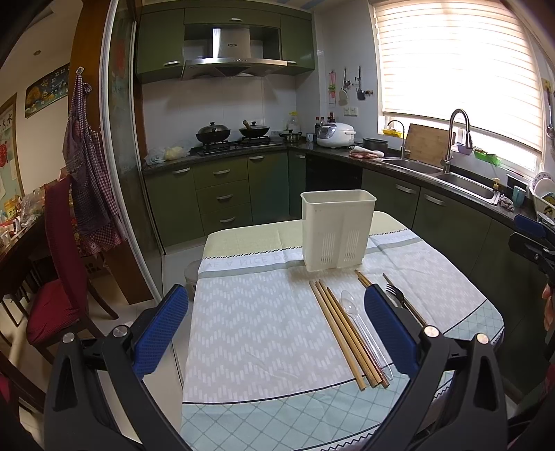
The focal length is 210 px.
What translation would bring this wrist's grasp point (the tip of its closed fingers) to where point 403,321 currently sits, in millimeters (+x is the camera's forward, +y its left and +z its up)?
(-59, -54, -4)

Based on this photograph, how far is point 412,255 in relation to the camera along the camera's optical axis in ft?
1.524

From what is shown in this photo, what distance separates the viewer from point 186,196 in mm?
1642

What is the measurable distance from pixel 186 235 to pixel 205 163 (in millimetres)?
660

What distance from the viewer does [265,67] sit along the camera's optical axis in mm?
1612

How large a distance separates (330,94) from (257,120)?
2.764ft

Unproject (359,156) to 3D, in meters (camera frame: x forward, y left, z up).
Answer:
(1.224, -0.526, 0.451)

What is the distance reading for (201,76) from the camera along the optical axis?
1.652 m

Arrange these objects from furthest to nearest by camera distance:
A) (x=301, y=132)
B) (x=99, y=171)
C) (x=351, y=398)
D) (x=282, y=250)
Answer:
(x=301, y=132)
(x=99, y=171)
(x=282, y=250)
(x=351, y=398)

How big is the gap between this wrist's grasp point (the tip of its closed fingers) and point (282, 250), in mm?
394

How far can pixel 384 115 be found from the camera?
4.797ft

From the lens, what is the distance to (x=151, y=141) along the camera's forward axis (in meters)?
1.729

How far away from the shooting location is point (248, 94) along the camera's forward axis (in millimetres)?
1984

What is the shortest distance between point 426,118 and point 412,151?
12.08 inches

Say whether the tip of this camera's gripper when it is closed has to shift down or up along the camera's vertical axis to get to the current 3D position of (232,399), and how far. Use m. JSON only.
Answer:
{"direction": "down", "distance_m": 0.193}

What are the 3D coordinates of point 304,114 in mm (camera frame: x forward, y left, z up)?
(2184, -326, 1297)

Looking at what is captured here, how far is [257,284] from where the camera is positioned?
16.66 inches

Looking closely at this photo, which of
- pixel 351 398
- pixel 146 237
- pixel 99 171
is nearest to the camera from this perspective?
pixel 351 398

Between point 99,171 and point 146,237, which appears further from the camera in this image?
point 146,237

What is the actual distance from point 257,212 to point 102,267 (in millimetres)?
1620

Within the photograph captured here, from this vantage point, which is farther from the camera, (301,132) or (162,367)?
(301,132)

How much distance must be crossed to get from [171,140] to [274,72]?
1.351 m

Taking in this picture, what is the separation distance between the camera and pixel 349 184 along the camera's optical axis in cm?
131.8

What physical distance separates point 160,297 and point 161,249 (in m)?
0.758

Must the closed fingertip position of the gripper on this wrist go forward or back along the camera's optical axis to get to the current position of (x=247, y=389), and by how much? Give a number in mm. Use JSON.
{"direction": "forward", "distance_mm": 96}

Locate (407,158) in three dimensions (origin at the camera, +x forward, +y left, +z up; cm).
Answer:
(128.2, -95.8, 50.8)

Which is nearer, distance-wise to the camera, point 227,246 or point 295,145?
point 227,246
